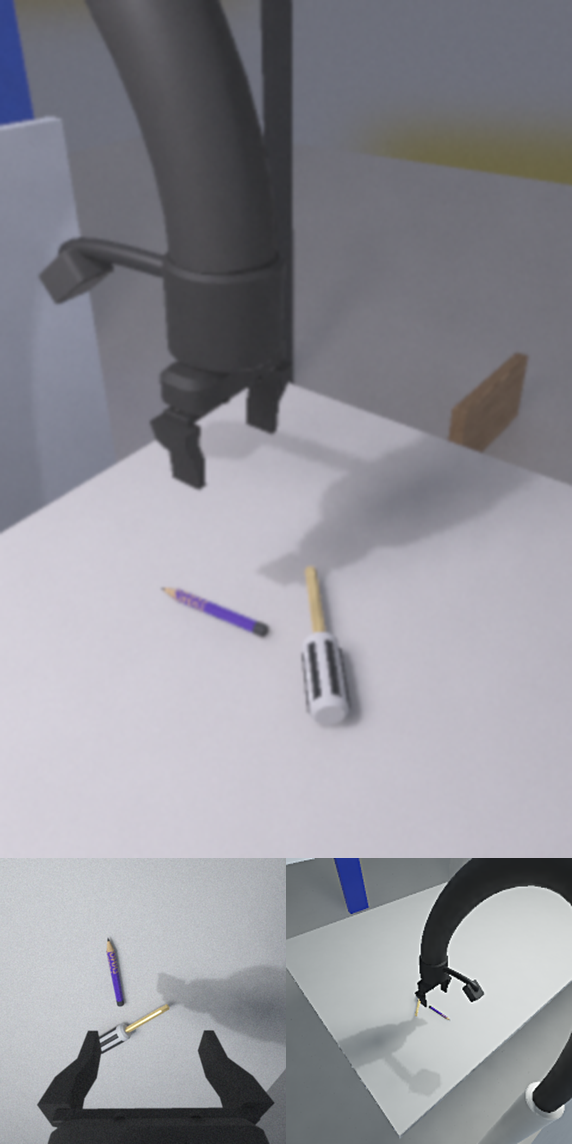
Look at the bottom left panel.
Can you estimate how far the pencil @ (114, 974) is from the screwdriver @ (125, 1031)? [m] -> Approximately 0.086 meters
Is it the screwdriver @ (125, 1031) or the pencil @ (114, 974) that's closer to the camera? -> The pencil
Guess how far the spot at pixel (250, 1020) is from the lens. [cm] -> Approximately 28.4 centimeters
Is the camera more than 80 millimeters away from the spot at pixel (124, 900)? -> Yes
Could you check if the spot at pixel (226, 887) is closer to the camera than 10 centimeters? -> No
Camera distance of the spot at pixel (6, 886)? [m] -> Approximately 0.180 meters
